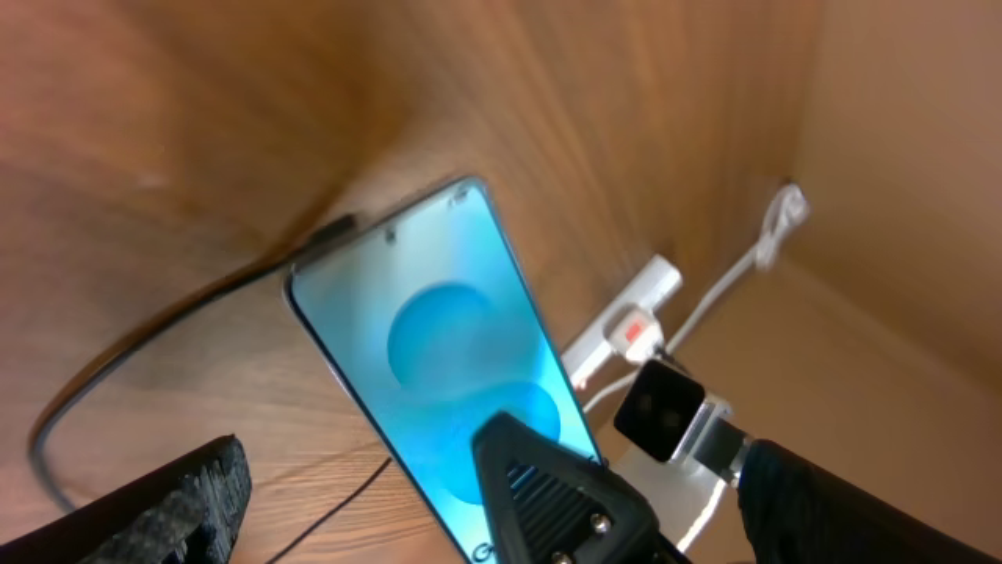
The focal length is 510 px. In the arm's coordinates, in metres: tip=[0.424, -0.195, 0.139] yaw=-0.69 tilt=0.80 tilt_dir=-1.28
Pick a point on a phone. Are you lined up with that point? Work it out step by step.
Phone: at (412, 304)
Spot straight below the gripper: (212, 122)
Error right in the image ≈ 0.019 m
Error up in the image ≈ -0.032 m
Image right, in the arm's axes = (cos(yaw), sin(yaw)) = (cos(-0.69), sin(-0.69)) = (0.771, -0.637)
Image up, in the arm's axes = (-sin(yaw), cos(yaw)) = (0.637, 0.771)
Move = error right * image right + error up * image up = 0.019 * (0.771, -0.637) + (-0.032) * (0.637, 0.771) = (-0.006, -0.037) m
Goal = tip + move = (0.424, -0.195) + (-0.006, -0.037) = (0.418, -0.232) m
Distance to move = sqrt((-0.006)^2 + (-0.037)^2) = 0.037 m
Lined up (within 0.02 m)? 0.037 >= 0.02, so no
